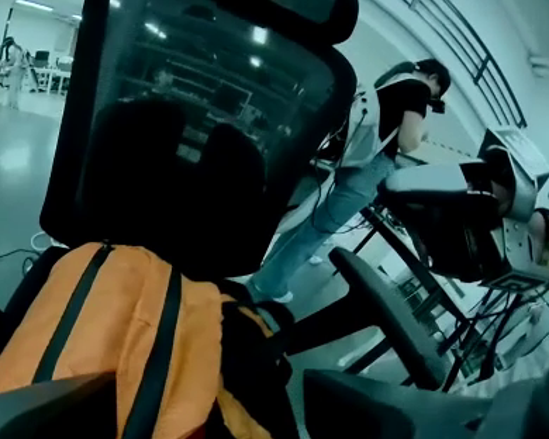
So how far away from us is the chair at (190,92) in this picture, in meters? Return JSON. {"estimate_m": 0.318}
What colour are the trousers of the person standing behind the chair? The trousers are blue.
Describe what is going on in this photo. A mesh-backed office chair fills much of the view, with an orange and black bag or garment in front of it. Behind it, a person in a dark top and jeans stands with their head bent down near some equipment and cables. The room is bright and open, with desks and another person far off on the left.
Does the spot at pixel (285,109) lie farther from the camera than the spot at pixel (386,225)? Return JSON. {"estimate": false}
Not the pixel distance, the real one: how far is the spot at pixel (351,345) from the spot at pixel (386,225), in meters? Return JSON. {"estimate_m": 0.829}
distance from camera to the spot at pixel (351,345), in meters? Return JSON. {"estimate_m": 1.318}
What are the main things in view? Office chair, orange and black fabric item, standing person, cables, equipment, desks
